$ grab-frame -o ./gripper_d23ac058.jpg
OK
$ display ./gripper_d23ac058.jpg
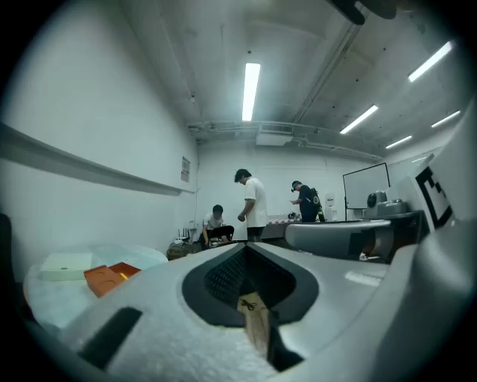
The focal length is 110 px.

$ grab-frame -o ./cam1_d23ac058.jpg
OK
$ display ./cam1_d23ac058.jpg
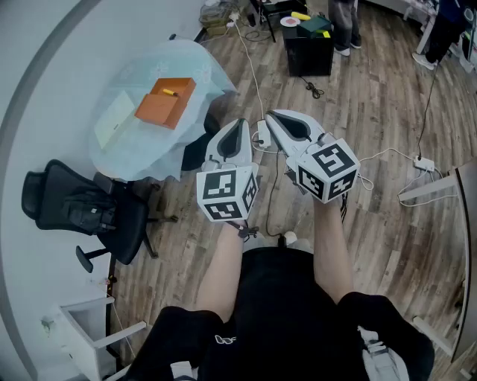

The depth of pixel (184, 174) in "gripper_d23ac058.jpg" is 264 cm.
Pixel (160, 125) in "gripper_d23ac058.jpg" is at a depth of 158 cm.
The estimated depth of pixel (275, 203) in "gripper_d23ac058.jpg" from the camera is 343 cm.
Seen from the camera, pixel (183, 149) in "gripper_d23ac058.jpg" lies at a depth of 255 cm.
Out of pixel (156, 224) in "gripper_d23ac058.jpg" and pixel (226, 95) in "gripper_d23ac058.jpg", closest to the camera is pixel (156, 224) in "gripper_d23ac058.jpg".
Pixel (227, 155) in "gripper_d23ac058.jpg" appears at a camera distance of 358 cm.
